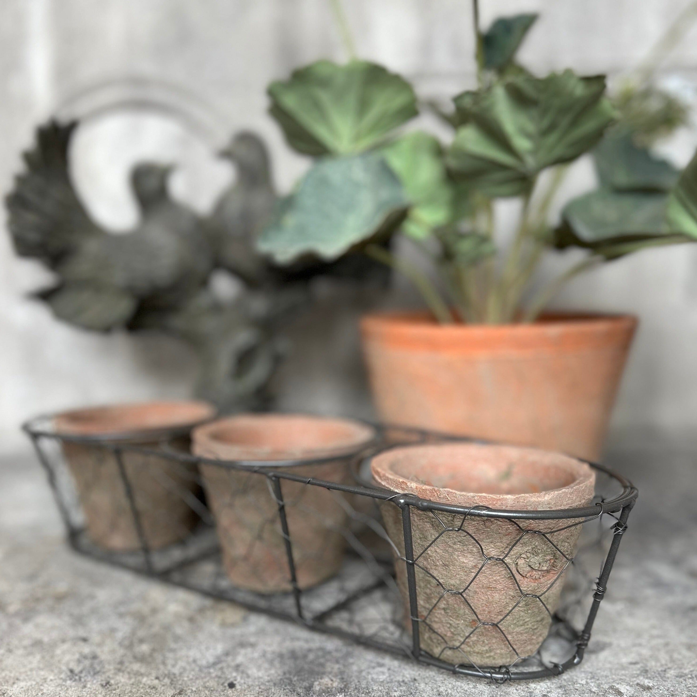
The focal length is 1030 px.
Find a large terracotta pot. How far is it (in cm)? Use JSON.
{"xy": [501, 376], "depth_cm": 65.0}
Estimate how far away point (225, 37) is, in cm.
88.0
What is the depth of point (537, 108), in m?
0.584
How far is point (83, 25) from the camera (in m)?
0.868
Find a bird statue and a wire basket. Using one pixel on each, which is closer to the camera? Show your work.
Bird statue: pixel (170, 265), depth ≈ 74.2 cm
Wire basket: pixel (342, 546), depth ≈ 62.9 cm
Compare the depths: 62.9 < 74.2
Answer: wire basket
